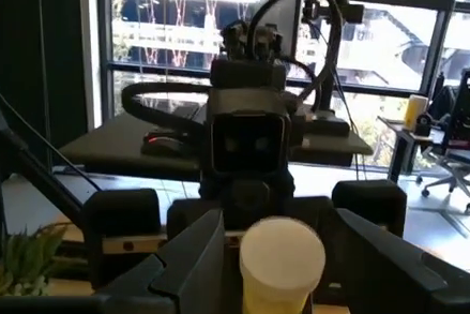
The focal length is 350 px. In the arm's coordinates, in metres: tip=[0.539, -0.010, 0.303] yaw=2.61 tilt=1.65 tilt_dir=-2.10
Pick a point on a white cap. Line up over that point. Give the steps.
White cap: at (281, 257)
Where the gripper would land: (283, 225)
Offset right in the picture: about -0.001 m
Offset up in the picture: about -0.011 m
Picture right, in the arm's axes = (cos(yaw), sin(yaw)) = (cos(2.61), sin(2.61)) = (-0.862, 0.507)
Picture up, in the arm's axes = (-sin(yaw), cos(yaw)) = (-0.507, -0.862)
Move = offset right * picture right + offset up * picture up = -0.001 * (-0.862, 0.507) + (-0.011) * (-0.507, -0.862) = (0.006, 0.009) m
Goal = tip + move = (0.539, -0.010) + (0.006, 0.009) = (0.545, -0.001) m
Distance to move = sqrt(0.006^2 + 0.009^2) = 0.011 m
Already lined up (within 0.02 m)? 0.011 < 0.02, so yes
